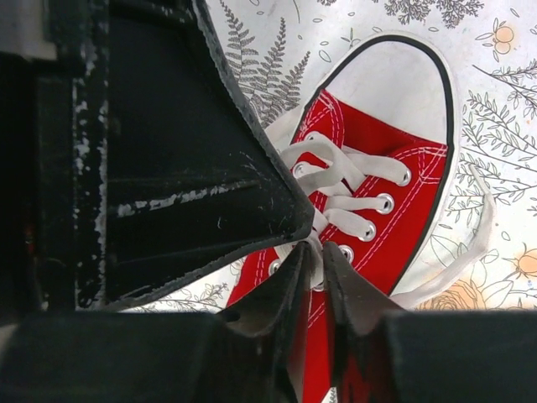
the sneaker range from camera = 17.5 cm.
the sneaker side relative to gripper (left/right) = Right.
